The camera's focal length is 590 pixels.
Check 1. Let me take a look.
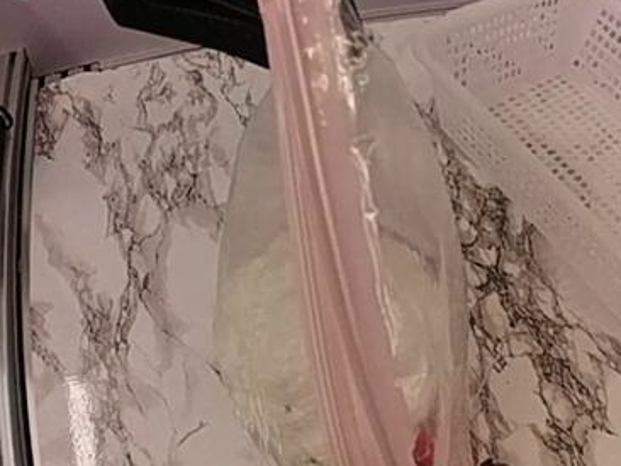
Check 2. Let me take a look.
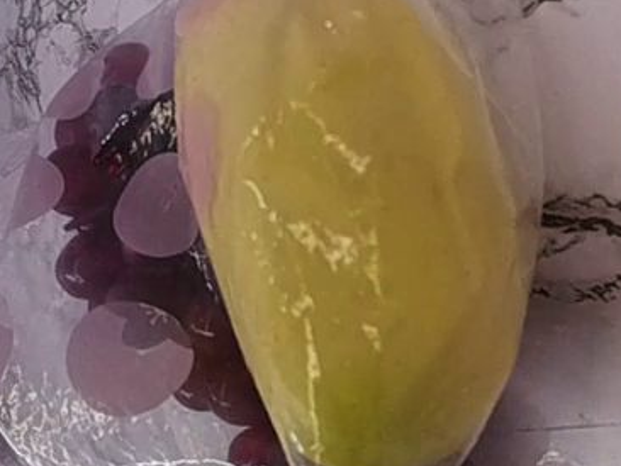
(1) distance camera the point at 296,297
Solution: 8.1 cm
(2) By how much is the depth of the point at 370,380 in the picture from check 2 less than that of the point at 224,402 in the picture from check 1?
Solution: 34.0 cm
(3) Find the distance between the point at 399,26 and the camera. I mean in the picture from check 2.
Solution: 8.7 cm
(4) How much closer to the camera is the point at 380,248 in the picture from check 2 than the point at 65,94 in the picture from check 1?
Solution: 51.9 cm
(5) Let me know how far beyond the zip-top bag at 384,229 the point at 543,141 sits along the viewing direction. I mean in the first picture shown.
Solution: 44.4 cm
